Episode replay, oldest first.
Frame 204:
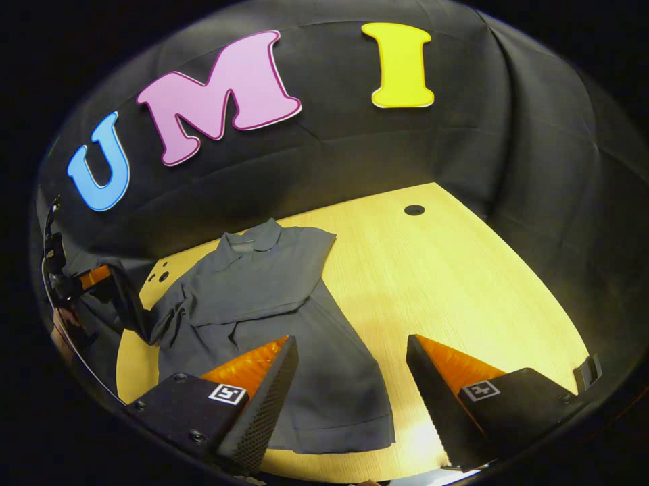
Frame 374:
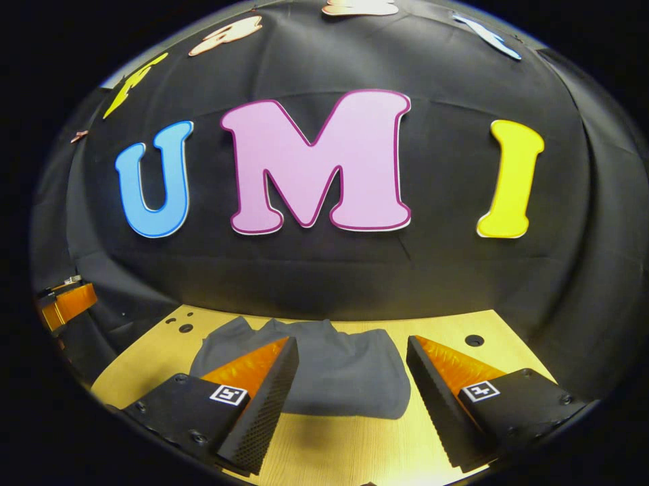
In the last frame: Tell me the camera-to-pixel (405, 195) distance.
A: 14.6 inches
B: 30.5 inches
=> A
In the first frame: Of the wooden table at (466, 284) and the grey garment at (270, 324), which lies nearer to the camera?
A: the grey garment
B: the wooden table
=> B
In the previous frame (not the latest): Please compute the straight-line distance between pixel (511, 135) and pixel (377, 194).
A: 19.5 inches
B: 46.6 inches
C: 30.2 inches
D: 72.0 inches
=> A
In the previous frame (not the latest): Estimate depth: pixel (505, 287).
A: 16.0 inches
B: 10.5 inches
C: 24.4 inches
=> B
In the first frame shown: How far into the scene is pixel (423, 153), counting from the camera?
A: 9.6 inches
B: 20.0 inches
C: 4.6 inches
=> B
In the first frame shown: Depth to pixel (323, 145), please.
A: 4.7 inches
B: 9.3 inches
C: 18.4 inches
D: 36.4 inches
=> C
